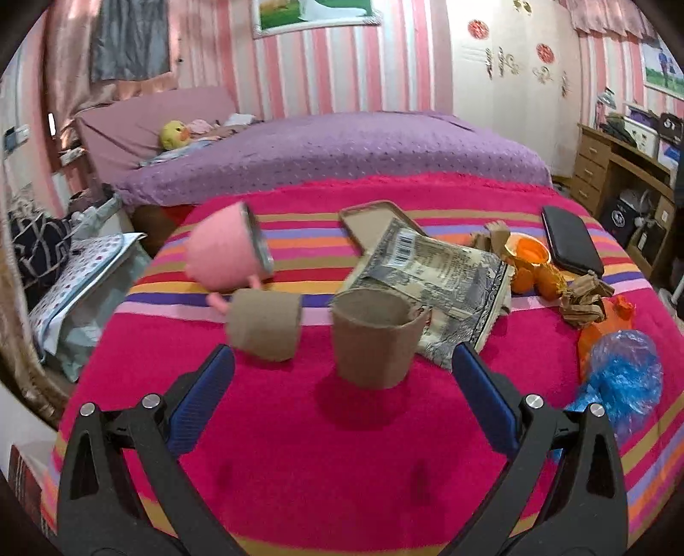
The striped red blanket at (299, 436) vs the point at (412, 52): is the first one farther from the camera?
no
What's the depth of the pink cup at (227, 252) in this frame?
~20.5 centimeters
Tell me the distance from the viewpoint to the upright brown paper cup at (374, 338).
~13.6 centimeters
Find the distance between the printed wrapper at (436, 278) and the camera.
~18.9 centimeters
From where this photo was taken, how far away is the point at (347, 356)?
~15.3 centimeters
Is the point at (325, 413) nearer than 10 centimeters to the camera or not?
no
